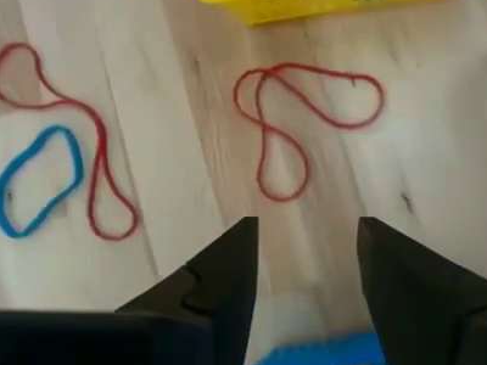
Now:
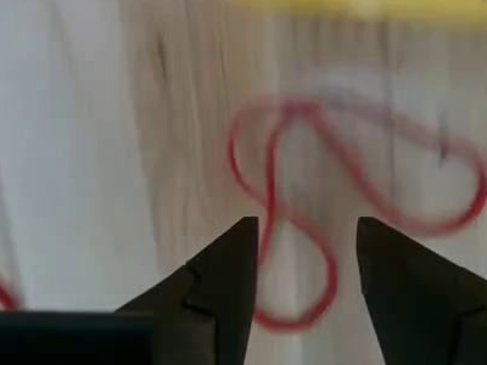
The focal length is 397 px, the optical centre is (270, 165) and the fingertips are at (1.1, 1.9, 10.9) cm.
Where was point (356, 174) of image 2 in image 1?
[307, 102]
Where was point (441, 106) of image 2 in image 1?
[345, 58]
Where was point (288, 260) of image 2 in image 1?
[279, 157]
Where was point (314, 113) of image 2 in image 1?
[277, 74]
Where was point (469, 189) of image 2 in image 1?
[374, 99]
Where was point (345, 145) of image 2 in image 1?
[297, 88]
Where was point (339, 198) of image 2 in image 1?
[300, 116]
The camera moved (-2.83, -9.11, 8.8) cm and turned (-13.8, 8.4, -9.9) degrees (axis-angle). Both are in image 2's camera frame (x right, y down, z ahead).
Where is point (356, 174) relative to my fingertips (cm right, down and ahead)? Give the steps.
In image 1: (307, 102)
Lens distortion: small
With the camera's turn undone = (307, 102) rotated by (13.8, -8.4, 9.9) degrees = (269, 2)
Shift in y = 2 - 174 = -172 px
Pixels from centre = 2 - 165 = -163 px
Depth = (focal length * move down - pixels from centre * move ahead) / shift = (397 * (-9.11) - (-163) * 8.8) / (-172) = (-3616.67 - (-1434.4)) / (-172) = -2182.27 / (-172) = 12.7 cm
Right of the camera = (x - centre x) * depth / focal length = (356 - 270) * 12.7 / 397 = 2.8 cm
Down from the camera = (y - centre y) * depth / focal length = (174 - 165) * 12.7 / 397 = 0.3 cm
Offset = (right, down, depth) - fingertips = (2.8, 0.3, 12.7) - (1.1, 1.9, 10.9) = (1.7, -1.6, 1.8) cm
Between the fingers? no
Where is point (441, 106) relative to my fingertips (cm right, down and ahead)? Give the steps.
In image 1: (345, 58)
Lens distortion: small
With the camera's turn undone = (345, 58) rotated by (13.8, -8.4, 9.9) degrees = (317, -39)
Shift in y = -39 - 106 = -145 px
Pixels from centre = -39 - 165 = -204 px
Depth = (focal length * move down - pixels from centre * move ahead) / shift = (397 * (-9.11) - (-204) * 8.8) / (-145) = (-3616.67 - (-1795.2)) / (-145) = -1821.47 / (-145) = 12.6 cm
Right of the camera = (x - centre x) * depth / focal length = (441 - 270) * 12.6 / 397 = 5.4 cm
Down from the camera = (y - centre y) * depth / focal length = (106 - 165) * 12.6 / 397 = -1.9 cm
Offset = (right, down, depth) - fingertips = (5.4, -1.9, 12.6) - (1.1, 1.9, 10.9) = (4.3, -3.8, 1.7) cm
Between the fingers? no
